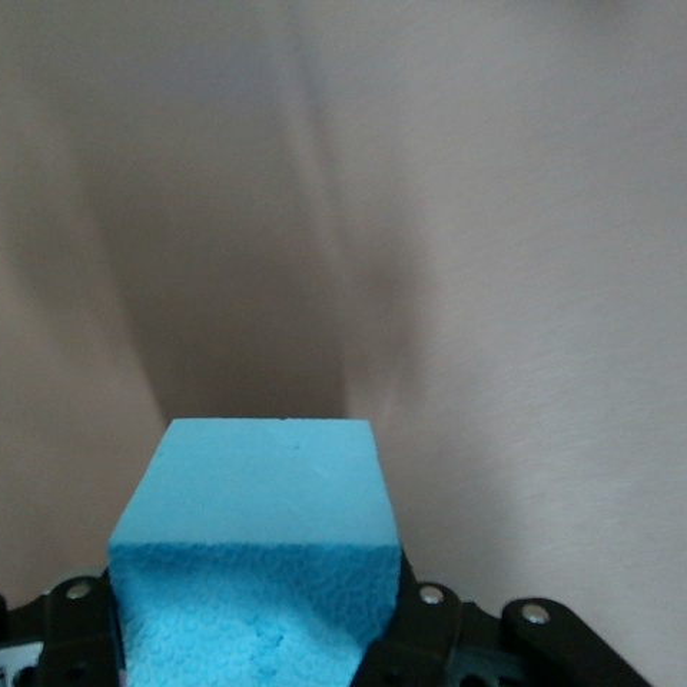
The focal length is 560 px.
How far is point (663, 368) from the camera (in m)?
0.173
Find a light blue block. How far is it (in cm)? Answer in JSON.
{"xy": [256, 550], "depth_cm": 11.1}
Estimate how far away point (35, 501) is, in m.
0.231
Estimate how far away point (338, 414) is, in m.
0.197
